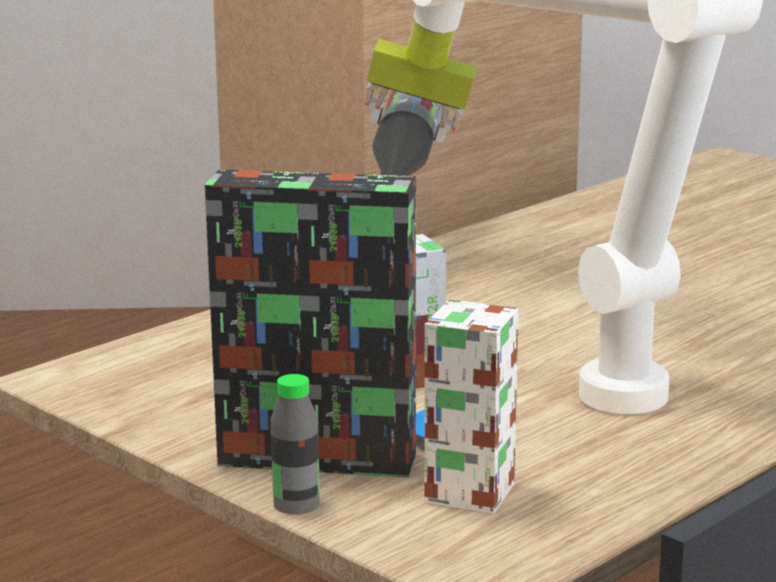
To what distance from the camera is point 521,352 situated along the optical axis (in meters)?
2.023

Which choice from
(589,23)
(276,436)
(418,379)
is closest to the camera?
(276,436)

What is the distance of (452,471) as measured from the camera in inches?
63.69

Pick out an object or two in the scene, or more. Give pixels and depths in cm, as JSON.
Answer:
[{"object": "bottle", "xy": [295, 448], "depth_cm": 159.5}]

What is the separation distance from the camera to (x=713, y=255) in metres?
2.374

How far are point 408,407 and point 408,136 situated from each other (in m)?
0.574

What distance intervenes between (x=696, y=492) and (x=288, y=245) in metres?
0.481

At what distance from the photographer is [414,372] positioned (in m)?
1.705

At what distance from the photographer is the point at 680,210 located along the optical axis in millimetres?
2585

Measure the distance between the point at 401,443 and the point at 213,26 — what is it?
2.918m

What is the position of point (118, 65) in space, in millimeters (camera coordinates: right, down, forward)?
(-729, -610, 4450)

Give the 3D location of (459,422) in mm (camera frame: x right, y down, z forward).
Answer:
(70, 128, 1597)

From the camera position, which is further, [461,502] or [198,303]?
[198,303]

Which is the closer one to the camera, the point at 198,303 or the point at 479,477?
the point at 479,477

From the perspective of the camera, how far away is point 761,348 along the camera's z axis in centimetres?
203.0

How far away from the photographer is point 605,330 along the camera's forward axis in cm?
184.0

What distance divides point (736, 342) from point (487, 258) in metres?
0.445

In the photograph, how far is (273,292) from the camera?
5.405 feet
